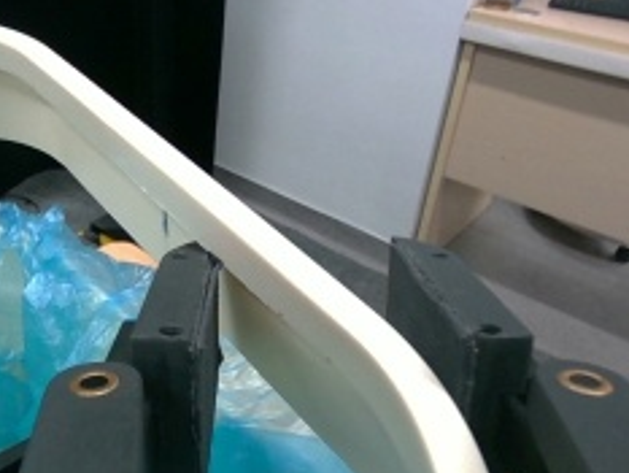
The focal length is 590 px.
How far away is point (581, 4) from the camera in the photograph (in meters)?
1.460

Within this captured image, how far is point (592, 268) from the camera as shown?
1858 mm

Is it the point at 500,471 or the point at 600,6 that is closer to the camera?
the point at 500,471

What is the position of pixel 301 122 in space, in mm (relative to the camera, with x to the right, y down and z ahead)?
(-44, -334, 1743)

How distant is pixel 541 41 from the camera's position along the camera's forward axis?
1.298 meters

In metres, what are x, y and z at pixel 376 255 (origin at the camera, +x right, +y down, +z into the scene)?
(0.178, 0.057, 1.762)

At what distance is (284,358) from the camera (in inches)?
4.08

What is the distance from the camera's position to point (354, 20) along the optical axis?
151.3cm

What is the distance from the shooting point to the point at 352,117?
1637mm

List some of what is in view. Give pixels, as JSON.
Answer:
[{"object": "ring", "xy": [90, 87]}]

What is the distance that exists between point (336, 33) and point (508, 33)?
17.38 inches

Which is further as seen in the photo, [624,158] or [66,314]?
[624,158]

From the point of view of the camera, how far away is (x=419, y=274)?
0.096 metres

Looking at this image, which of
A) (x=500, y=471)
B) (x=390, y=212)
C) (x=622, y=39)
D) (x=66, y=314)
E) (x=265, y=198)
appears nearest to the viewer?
(x=500, y=471)

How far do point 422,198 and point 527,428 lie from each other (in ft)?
5.169

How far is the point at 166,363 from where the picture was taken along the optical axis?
73mm

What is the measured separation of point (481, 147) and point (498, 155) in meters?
0.044

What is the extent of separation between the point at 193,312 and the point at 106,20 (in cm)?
162.2
